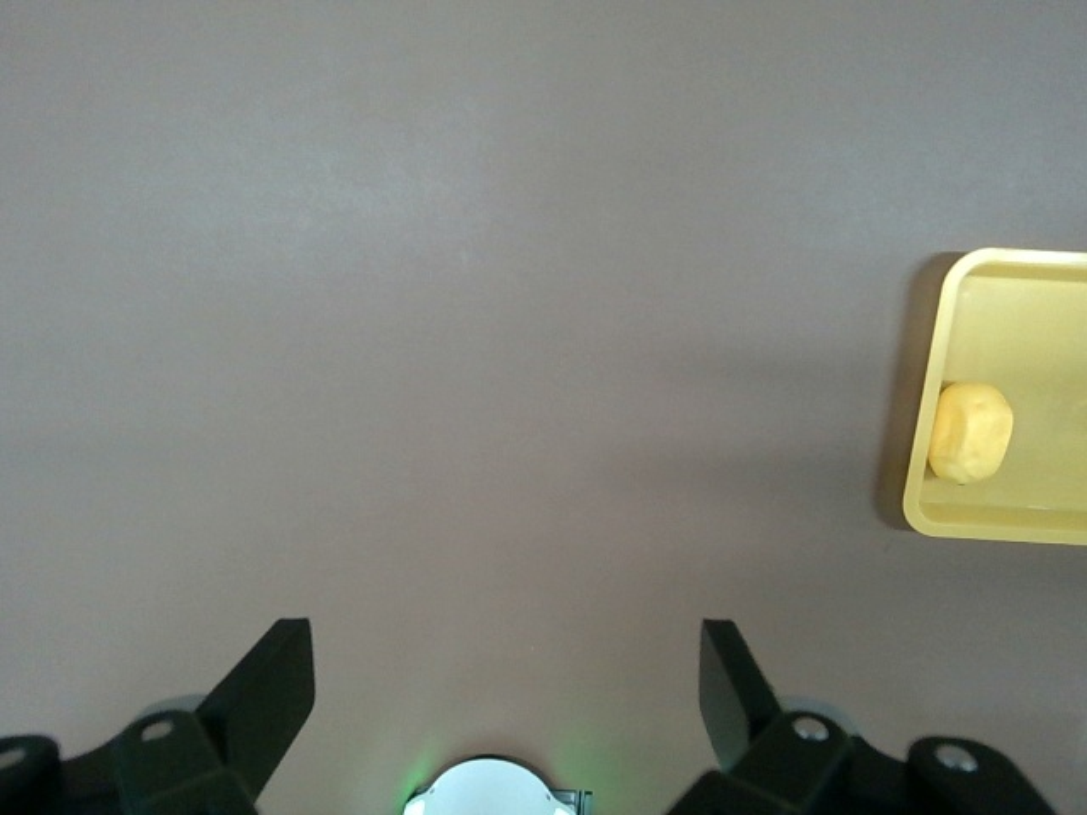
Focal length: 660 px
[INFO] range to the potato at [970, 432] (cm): 56.5
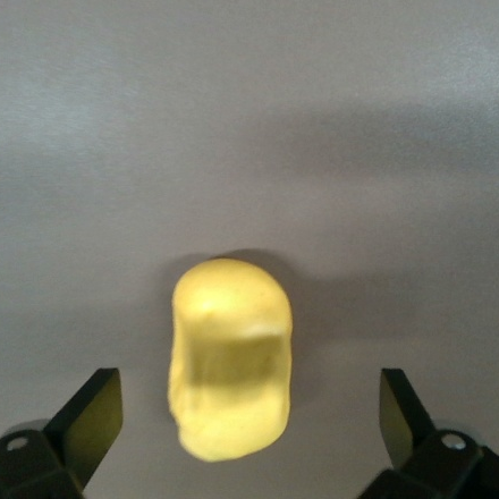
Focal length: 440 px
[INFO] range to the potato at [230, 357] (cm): 18.2
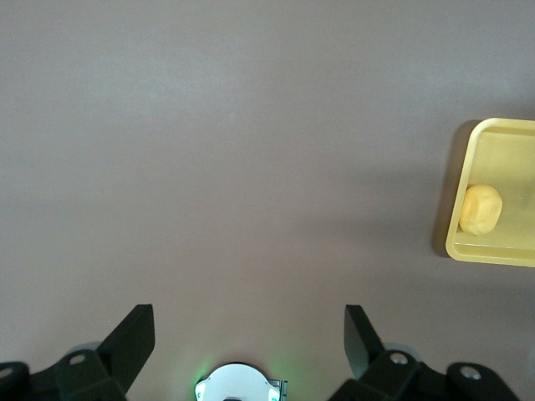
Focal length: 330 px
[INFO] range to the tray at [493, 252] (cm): 61.0
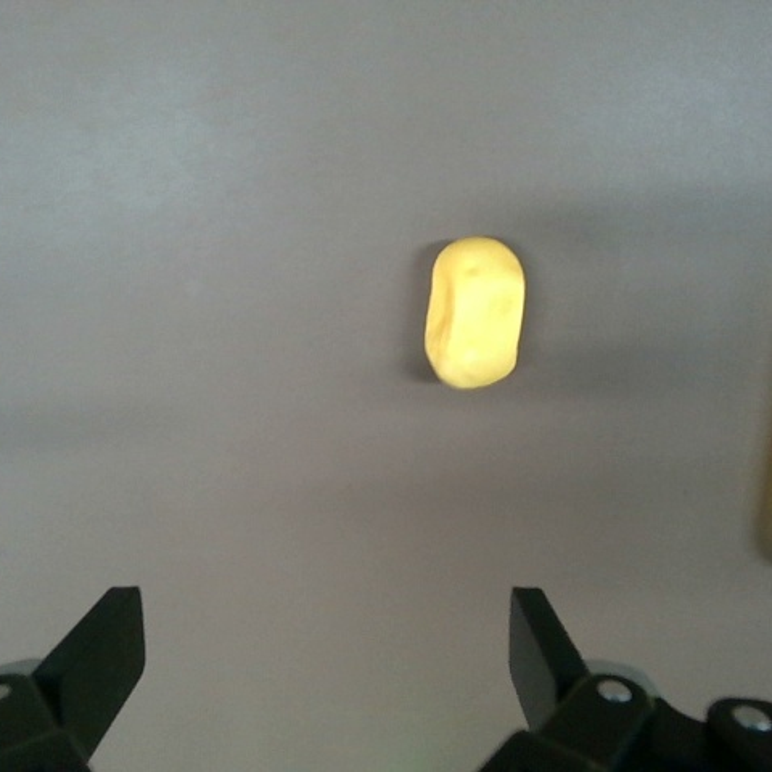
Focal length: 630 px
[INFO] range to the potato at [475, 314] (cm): 36.3
